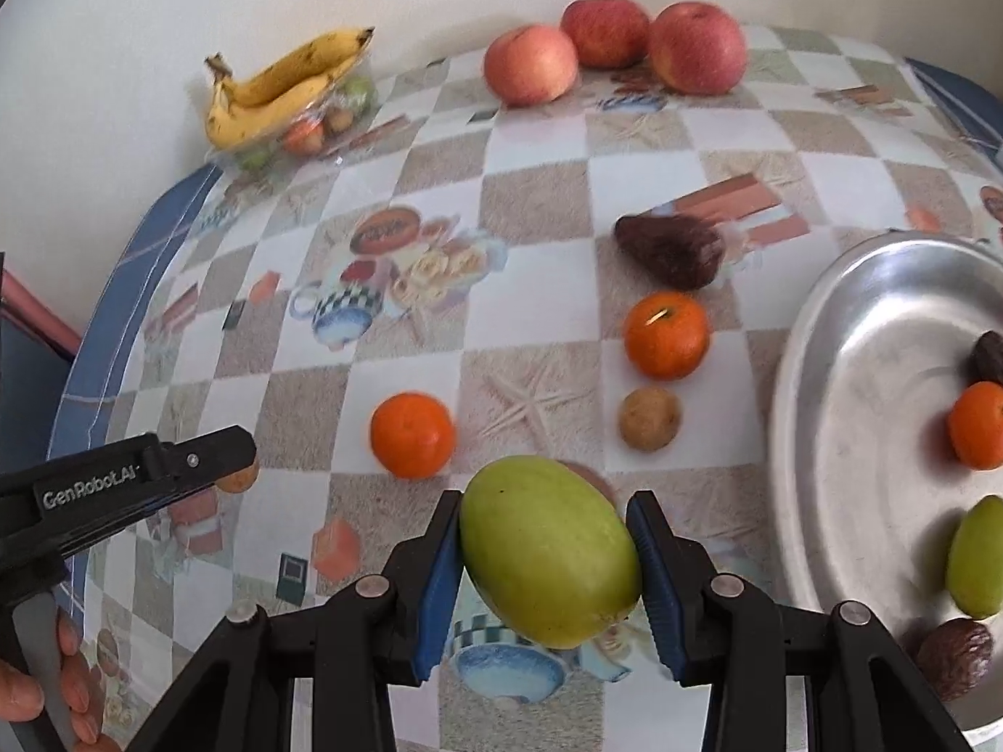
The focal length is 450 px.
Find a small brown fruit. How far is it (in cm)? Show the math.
Location: (648, 415)
Opposite edges: (646, 451), (653, 387)
Size in pixels = sqrt((653 - 646)**2 + (451 - 387)**2) = 64 px
Physical size ~ 2.4 cm
Distance = focal length * physical size / size in pixels = 450 * 2.4 / 64 = 16.9 cm
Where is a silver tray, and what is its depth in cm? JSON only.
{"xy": [870, 487], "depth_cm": 14.4}
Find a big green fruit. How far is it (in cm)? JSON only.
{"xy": [551, 560], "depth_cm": 8.8}
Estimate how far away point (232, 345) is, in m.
0.255
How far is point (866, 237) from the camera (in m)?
0.186
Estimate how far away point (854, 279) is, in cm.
15.3
